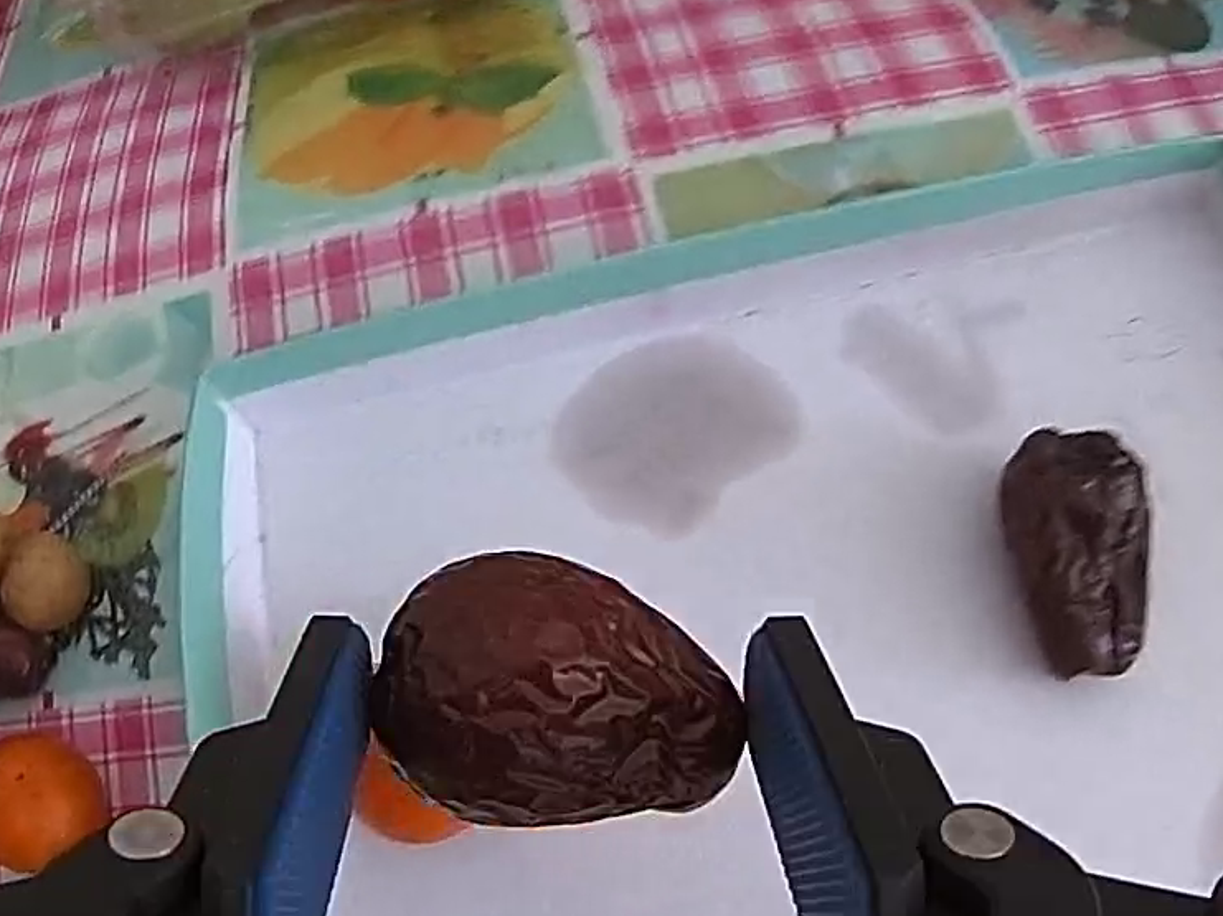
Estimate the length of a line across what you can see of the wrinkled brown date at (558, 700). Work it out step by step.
Real size ≈ 3.2 cm
Endpoints: (558, 558), (558, 824)
Apparent size = 824 - 558 = 266 px
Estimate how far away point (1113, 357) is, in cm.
23.9
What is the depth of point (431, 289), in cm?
28.0
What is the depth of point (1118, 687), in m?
0.200
